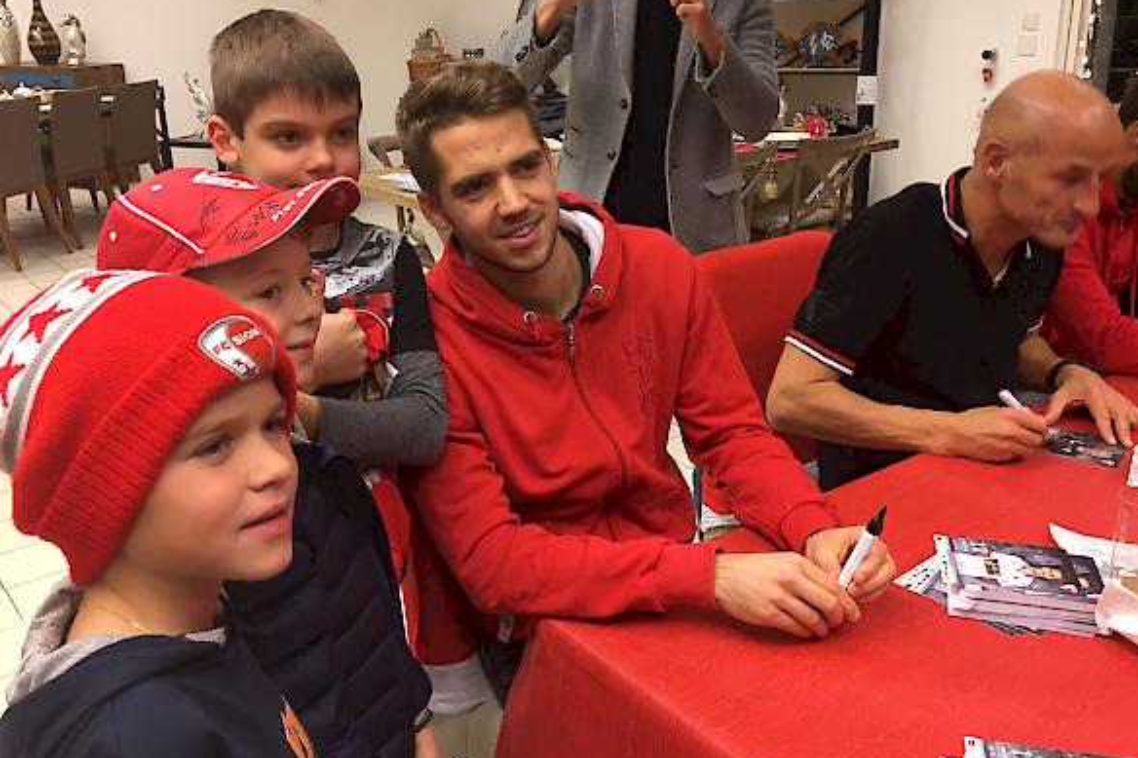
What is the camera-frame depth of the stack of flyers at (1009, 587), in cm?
119.8
